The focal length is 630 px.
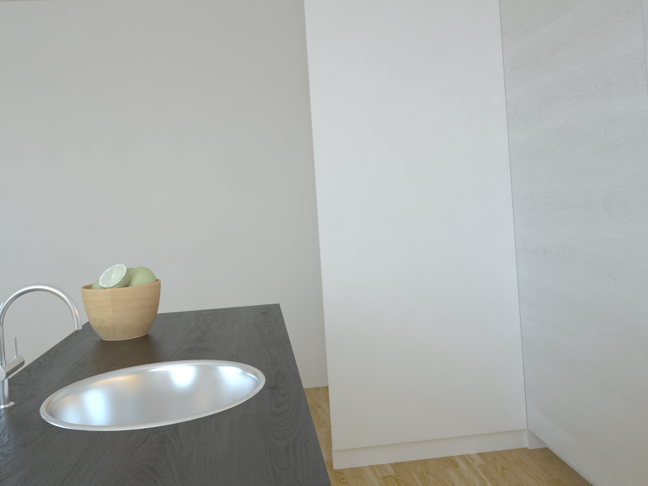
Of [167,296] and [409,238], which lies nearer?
[409,238]

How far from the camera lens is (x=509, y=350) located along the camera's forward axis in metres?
3.13

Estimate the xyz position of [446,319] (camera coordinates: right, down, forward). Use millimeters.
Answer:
(589, 368, 3087)

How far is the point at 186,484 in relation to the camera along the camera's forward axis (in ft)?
2.60

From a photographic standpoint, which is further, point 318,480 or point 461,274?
point 461,274

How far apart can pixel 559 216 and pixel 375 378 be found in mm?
1138

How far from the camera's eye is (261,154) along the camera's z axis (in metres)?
4.28

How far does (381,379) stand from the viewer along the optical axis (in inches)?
121

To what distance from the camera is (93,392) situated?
4.25ft

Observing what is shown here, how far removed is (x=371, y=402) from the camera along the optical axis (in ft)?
10.1

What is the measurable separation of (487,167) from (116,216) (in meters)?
2.46

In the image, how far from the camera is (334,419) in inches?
120

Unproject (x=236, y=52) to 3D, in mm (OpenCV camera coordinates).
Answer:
(-593, -1293, 4215)

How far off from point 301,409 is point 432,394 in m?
2.18

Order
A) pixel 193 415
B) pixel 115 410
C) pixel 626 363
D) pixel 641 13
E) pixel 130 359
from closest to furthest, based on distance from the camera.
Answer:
1. pixel 193 415
2. pixel 115 410
3. pixel 130 359
4. pixel 641 13
5. pixel 626 363

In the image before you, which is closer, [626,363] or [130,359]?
[130,359]

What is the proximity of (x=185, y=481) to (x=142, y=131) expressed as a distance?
3.68 metres

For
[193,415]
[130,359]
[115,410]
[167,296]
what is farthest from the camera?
[167,296]

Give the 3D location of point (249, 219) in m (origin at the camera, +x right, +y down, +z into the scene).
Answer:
(-0.50, -0.16, 4.30)

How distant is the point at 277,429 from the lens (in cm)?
96

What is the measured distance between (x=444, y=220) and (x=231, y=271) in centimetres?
176

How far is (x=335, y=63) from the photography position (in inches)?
116

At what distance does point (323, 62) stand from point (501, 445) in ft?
6.73
